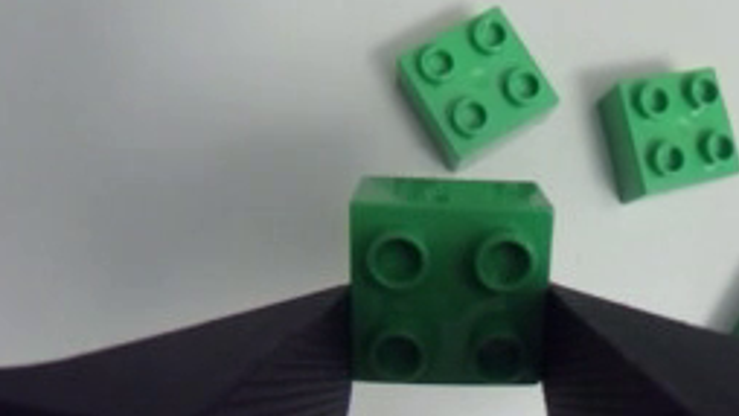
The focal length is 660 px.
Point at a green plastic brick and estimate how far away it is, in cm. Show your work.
Location: (446, 237)
Edges: (350, 280), (548, 280)
Size in pixels = 548 − 350 = 198 px
Physical size ≈ 3.1 cm
Depth = focal length × physical size ÷ size in pixels = 660 × 3.1 ÷ 198 = 10.3 cm
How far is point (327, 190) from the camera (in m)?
0.178
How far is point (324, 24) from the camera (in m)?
0.190
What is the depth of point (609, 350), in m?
0.071
